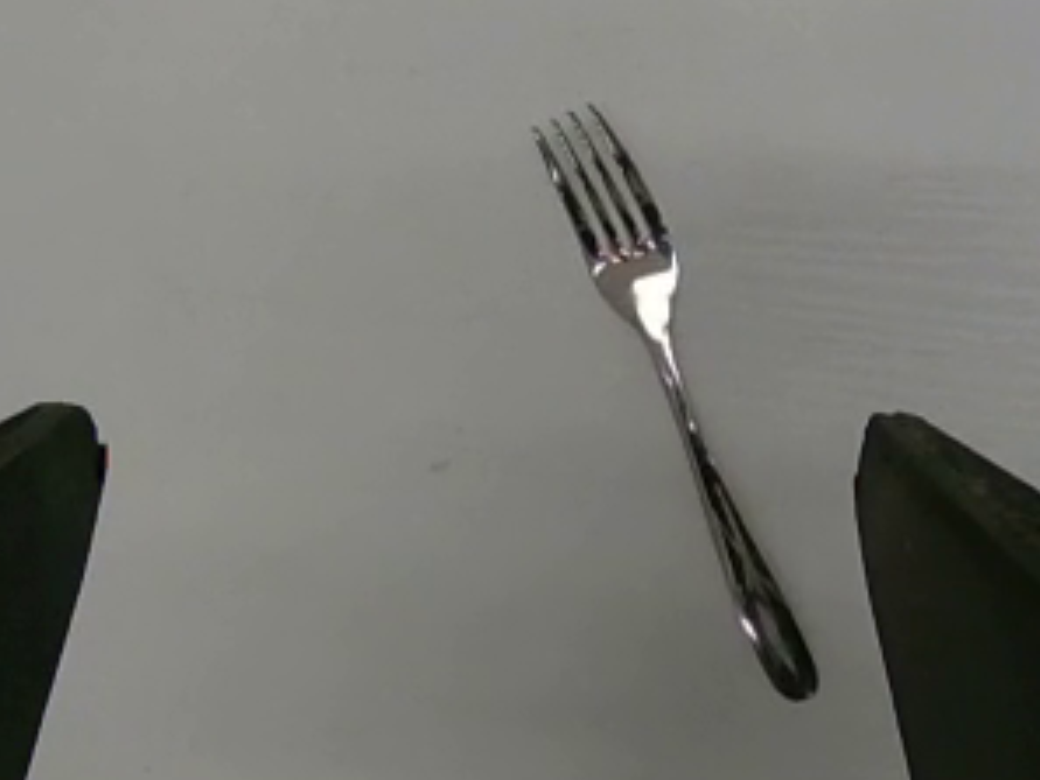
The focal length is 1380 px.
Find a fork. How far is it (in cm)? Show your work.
Position in the image: (621, 229)
Edges: (572, 115), (811, 690)
Apparent size = √((811 − 572)² + (690 − 115)²) = 623 px
Real size ≈ 16.4 cm
Depth = focal length × real size ÷ apparent size = 1380 × 16.4 ÷ 623 = 36.3 cm
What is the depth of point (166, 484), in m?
0.414
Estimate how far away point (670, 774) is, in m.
0.379
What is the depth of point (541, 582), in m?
0.382
